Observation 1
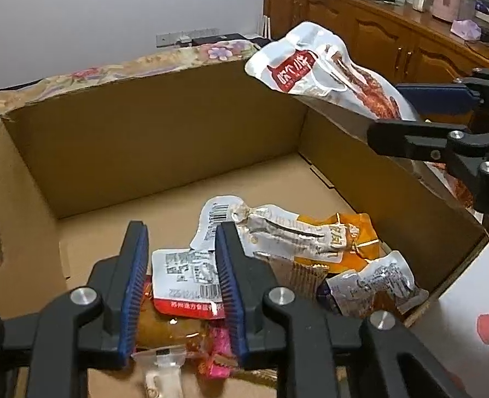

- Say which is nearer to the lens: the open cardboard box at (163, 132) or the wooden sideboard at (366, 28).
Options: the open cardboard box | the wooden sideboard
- the open cardboard box
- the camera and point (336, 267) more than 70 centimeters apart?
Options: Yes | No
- No
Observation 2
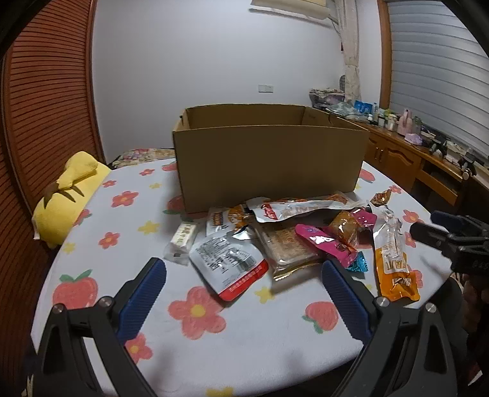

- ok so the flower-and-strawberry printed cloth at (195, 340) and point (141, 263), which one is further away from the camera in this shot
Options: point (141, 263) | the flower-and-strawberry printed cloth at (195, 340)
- point (141, 263)
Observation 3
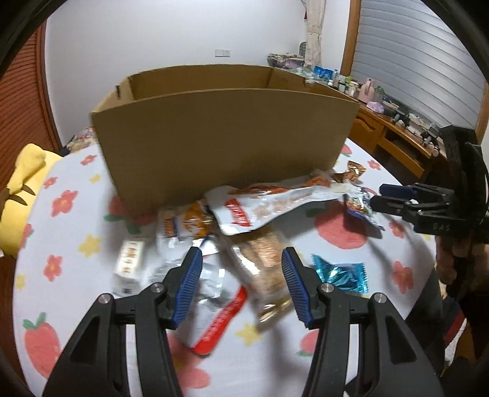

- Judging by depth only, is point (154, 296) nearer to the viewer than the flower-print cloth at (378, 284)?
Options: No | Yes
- Yes
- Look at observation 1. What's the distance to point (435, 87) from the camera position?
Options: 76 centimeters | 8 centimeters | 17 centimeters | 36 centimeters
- 17 centimeters
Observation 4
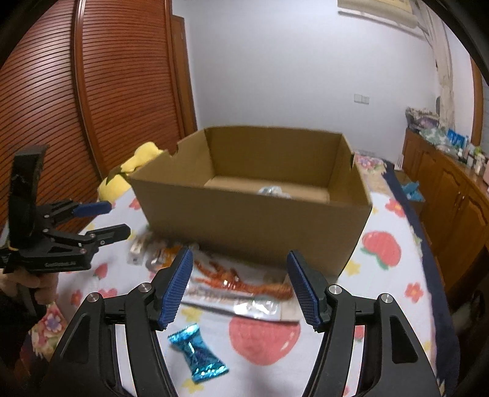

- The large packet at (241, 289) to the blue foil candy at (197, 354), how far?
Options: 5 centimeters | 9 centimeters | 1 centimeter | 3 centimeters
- 9 centimeters
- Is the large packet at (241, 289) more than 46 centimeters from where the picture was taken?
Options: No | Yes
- No
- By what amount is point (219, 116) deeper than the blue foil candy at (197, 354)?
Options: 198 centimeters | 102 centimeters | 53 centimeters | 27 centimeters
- 198 centimeters
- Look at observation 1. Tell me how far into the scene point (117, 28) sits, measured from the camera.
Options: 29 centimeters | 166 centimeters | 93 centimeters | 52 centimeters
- 166 centimeters
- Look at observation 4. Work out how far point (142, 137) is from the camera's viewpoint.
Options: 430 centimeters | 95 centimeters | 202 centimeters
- 95 centimeters
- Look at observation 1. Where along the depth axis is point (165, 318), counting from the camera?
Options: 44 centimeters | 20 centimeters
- 20 centimeters
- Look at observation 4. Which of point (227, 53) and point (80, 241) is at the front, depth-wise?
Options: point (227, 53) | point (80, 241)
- point (80, 241)
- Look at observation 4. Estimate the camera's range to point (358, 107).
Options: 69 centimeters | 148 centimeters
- 148 centimeters
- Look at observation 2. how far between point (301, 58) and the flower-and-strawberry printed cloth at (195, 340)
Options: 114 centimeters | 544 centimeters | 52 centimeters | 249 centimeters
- 249 centimeters
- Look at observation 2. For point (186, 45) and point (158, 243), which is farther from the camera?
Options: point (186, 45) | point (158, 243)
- point (186, 45)
